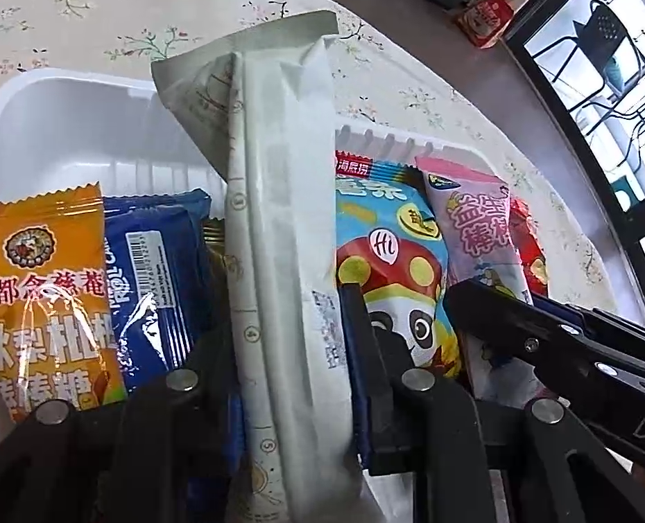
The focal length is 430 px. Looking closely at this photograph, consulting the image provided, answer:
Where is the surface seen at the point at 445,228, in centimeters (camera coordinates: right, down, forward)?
(5.3, -1.3, 18.1)

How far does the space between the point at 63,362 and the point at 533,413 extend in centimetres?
10.9

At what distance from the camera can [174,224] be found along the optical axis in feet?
0.410

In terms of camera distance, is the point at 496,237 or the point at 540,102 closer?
the point at 496,237

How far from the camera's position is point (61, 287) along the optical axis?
100 mm

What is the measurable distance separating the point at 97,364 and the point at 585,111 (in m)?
3.410

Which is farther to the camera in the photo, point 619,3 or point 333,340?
point 619,3

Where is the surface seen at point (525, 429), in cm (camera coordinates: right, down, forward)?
(3.8, 3.3, 7.1)

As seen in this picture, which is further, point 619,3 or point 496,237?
point 619,3

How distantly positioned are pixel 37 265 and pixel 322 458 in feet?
0.287

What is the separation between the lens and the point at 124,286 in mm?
112

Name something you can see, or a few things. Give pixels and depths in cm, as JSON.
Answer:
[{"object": "long pale green packet", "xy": [281, 189], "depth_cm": 9.4}, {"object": "blue packet", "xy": [157, 287], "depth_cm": 11.7}, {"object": "white tray", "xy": [32, 120], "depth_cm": 12.6}, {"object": "orange packet", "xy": [39, 292], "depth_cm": 9.7}]

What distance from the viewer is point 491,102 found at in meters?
2.002

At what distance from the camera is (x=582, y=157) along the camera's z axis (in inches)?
98.20

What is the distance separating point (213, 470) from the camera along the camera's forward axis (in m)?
0.071

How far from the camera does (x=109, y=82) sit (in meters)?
0.147

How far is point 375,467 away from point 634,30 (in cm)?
356.7

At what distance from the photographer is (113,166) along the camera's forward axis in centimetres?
15.9
